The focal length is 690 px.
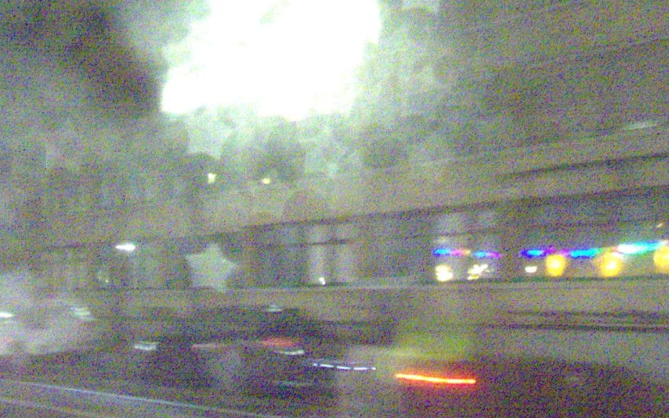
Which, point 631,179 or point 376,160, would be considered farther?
point 376,160

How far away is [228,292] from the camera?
29989mm

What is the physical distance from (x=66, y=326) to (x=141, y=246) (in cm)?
1998

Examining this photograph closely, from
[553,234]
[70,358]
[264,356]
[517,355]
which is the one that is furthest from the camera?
[553,234]

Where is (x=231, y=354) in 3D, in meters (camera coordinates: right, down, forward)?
(-1.68, 2.31, 11.07)

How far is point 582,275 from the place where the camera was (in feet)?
72.7

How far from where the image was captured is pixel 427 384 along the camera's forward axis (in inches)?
295

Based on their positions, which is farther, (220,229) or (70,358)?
(220,229)

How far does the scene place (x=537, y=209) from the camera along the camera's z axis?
2309 centimetres

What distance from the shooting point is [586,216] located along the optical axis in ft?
73.0

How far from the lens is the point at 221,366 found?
1109cm

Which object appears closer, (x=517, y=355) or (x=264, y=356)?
(x=517, y=355)

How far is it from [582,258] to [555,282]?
3.66 feet

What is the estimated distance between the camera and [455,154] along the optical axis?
2498 centimetres

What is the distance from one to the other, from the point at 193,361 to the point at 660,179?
49.5 ft

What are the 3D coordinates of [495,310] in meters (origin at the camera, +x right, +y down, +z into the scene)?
(5.20, 3.23, 23.01)

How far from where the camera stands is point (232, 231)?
99.6 ft

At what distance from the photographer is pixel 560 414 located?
26.9 ft

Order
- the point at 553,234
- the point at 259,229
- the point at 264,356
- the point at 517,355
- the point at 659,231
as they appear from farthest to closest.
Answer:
the point at 259,229 > the point at 553,234 > the point at 659,231 > the point at 264,356 > the point at 517,355

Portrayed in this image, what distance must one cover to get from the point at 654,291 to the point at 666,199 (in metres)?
2.58

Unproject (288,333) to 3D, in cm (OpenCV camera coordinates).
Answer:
(-74, 190, 1077)

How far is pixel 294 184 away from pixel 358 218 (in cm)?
351

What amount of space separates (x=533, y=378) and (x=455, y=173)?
637 inches
